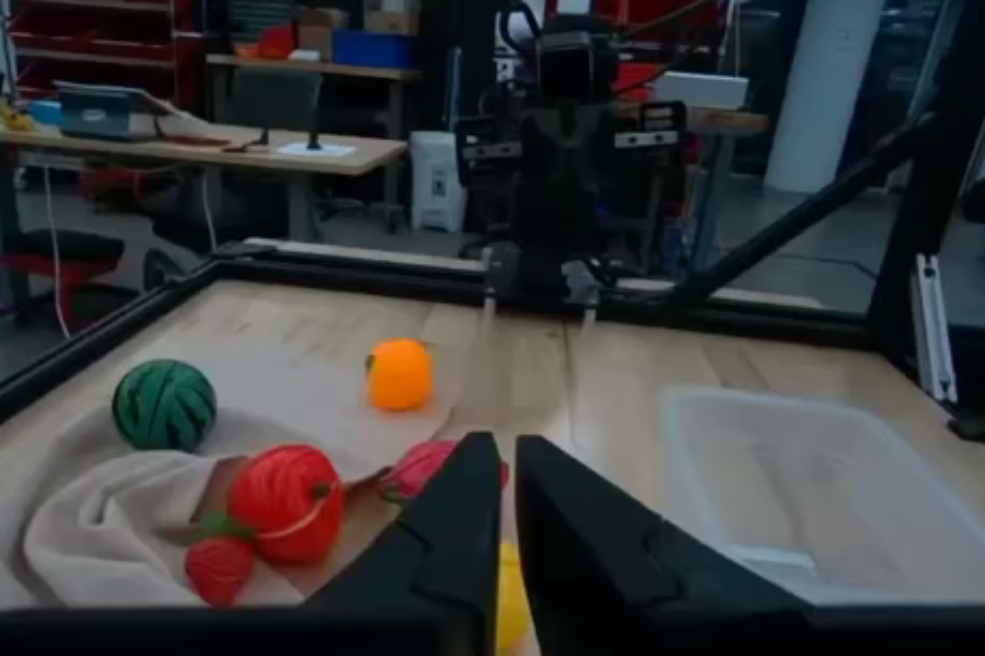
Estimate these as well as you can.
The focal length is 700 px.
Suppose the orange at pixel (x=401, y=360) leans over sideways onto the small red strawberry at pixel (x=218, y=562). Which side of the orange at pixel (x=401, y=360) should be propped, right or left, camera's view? left
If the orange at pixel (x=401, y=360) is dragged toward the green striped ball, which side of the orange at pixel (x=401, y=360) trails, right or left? right
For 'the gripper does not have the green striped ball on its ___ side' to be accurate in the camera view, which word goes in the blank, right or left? right
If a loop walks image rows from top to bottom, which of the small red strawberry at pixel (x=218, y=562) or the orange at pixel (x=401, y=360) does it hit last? the small red strawberry
